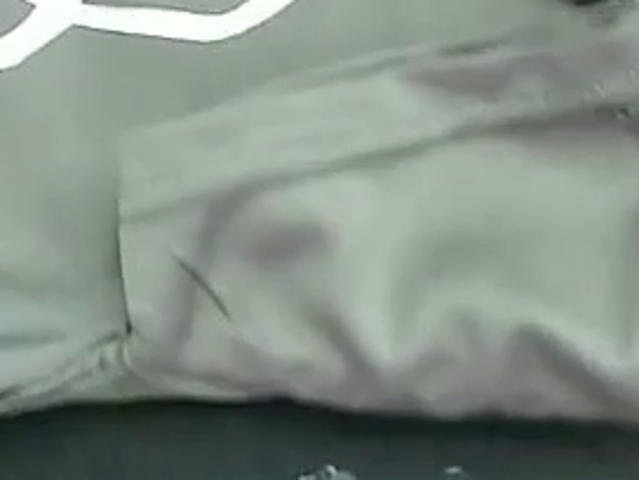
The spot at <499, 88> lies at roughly 23.3 cm from the camera.
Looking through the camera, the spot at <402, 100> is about 23.6 cm away.
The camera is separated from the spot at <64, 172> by 24.3 cm.
